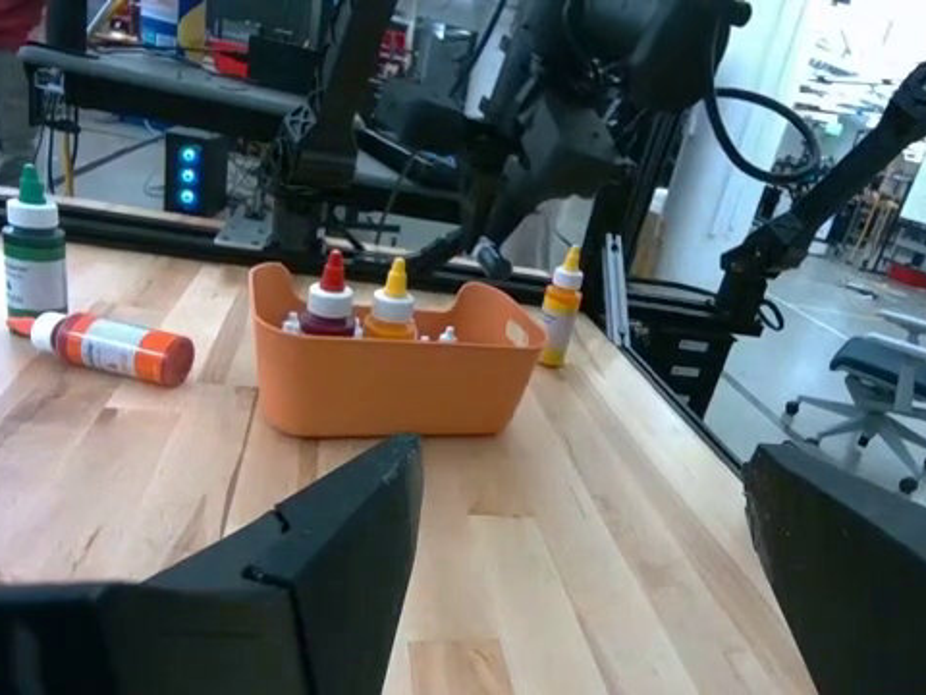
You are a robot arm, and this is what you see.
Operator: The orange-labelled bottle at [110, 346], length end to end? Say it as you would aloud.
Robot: One hundred thirty-nine millimetres
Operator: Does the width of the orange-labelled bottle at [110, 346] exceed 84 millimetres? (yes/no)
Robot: No
